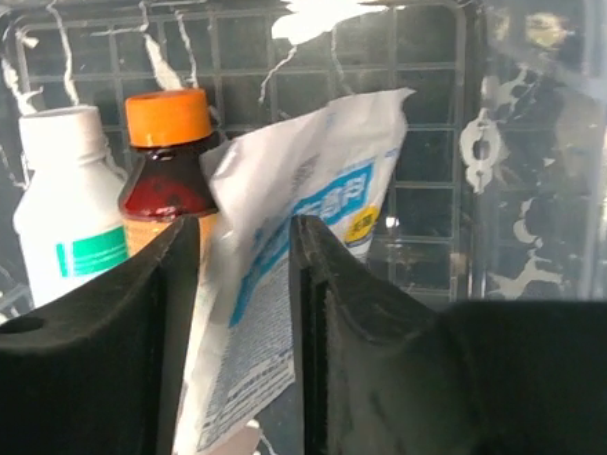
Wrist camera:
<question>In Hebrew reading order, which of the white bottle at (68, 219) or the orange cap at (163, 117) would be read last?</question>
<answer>the white bottle</answer>
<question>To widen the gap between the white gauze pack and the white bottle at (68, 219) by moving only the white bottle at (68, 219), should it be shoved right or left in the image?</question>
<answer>left</answer>
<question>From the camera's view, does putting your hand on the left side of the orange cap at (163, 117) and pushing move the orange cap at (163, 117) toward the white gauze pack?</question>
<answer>yes</answer>
